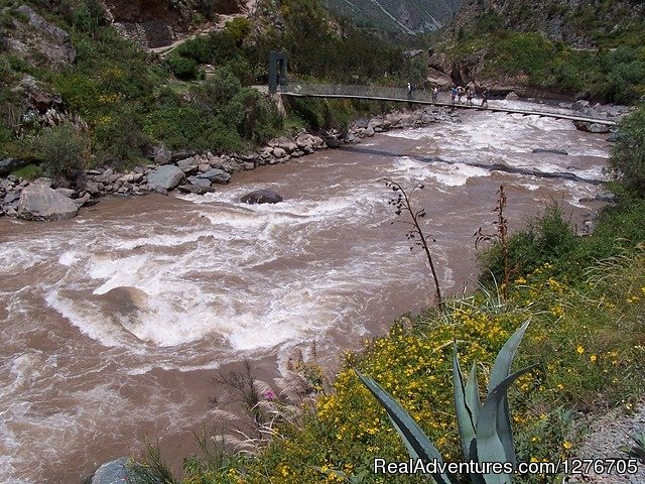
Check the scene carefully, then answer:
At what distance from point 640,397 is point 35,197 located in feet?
46.0

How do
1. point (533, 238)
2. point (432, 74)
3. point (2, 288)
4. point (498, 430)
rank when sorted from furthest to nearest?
point (432, 74), point (2, 288), point (533, 238), point (498, 430)

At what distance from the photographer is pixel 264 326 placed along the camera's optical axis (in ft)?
28.0

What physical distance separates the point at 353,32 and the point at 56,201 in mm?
33999

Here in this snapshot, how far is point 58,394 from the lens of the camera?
271 inches

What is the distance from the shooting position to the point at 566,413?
351cm

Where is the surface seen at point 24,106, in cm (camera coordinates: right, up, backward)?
(-939, 427, -1622)

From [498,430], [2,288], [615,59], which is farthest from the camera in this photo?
[615,59]

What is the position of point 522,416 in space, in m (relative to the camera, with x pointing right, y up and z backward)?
(1.48, -1.29, -3.79)

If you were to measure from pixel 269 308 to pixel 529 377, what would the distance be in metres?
5.60

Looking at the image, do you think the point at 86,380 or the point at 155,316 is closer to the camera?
the point at 86,380

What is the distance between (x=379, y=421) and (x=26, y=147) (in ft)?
49.6

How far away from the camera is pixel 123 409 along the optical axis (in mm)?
6664

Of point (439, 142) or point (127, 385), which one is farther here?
point (439, 142)

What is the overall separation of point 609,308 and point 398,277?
17.5ft

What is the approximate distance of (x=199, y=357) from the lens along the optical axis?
25.5 ft

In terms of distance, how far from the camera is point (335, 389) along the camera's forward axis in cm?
544

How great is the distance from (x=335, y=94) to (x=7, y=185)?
533 inches

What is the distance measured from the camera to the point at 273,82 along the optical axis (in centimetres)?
2331

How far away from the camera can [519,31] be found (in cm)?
5575

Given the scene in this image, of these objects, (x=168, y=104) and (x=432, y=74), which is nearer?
(x=168, y=104)

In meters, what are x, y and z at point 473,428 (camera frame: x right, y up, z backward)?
(0.91, -1.12, -3.09)

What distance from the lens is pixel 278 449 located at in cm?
434
